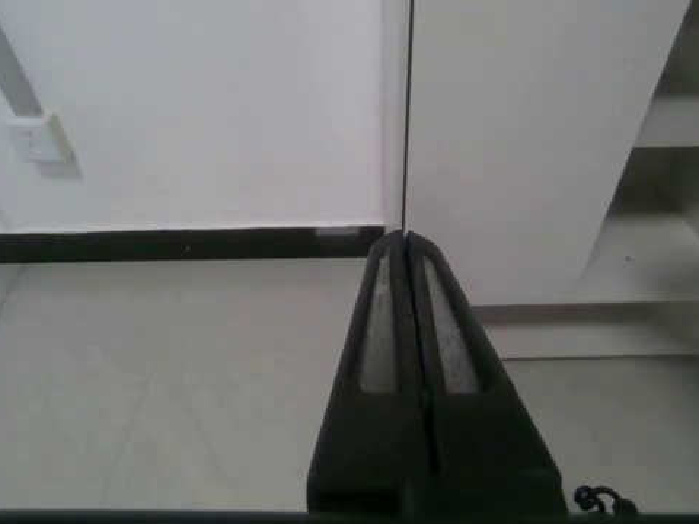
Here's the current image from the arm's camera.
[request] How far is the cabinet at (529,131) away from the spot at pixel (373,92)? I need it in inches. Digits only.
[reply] 13.1
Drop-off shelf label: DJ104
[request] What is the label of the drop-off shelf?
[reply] The drop-off shelf is labelled DJ104.
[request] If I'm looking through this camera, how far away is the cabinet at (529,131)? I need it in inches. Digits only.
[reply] 21.1
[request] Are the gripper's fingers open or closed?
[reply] The gripper is closed, with its two fingers together.
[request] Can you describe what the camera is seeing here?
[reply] A black two-fingered gripper points forward over a pale, shiny floor. Ahead is a white wall with a dark baseboard and a white socket-like fitting on the left. On the right stands a whitish cabinet with open shelves.
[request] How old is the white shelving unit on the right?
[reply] Can't tell from the photo.
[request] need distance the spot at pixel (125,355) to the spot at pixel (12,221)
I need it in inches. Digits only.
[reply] 15.2
